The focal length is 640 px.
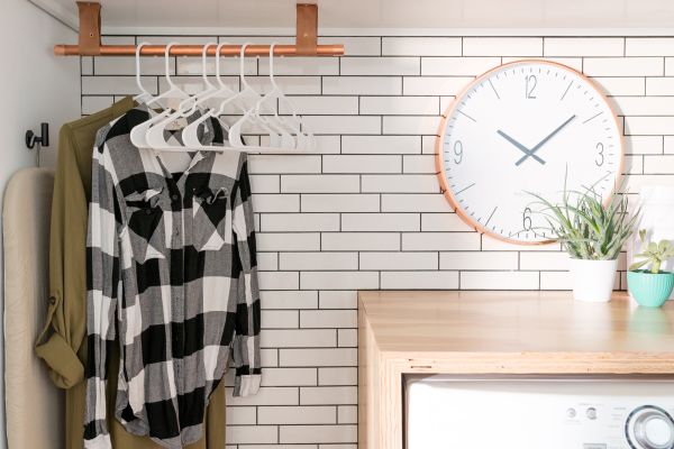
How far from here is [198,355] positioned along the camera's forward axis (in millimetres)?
1768

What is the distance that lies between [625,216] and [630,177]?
0.12m

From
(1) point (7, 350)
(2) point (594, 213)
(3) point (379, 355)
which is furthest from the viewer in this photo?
(2) point (594, 213)

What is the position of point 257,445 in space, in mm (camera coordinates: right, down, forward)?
(-244, 679, 1963)

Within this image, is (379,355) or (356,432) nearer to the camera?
(379,355)

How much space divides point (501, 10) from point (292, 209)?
82 cm

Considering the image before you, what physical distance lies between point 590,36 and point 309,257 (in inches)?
42.5

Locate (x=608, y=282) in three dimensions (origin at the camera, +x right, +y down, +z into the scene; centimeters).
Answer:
(75, 16, 176)

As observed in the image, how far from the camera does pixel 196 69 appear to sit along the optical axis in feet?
6.31

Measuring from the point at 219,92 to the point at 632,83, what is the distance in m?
1.24

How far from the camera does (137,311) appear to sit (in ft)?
5.37

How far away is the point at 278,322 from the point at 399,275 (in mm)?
399

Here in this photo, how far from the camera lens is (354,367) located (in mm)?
1969

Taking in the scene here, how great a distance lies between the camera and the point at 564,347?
127 cm

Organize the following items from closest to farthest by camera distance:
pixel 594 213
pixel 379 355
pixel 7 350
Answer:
pixel 379 355 → pixel 7 350 → pixel 594 213

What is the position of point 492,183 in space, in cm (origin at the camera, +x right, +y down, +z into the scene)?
(47, -12, 192)

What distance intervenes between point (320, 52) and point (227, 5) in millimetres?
272

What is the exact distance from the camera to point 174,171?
1790mm

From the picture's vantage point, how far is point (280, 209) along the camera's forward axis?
1947mm

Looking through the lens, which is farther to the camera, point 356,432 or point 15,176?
point 356,432

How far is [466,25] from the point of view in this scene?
1.88 meters

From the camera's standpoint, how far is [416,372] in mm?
1222
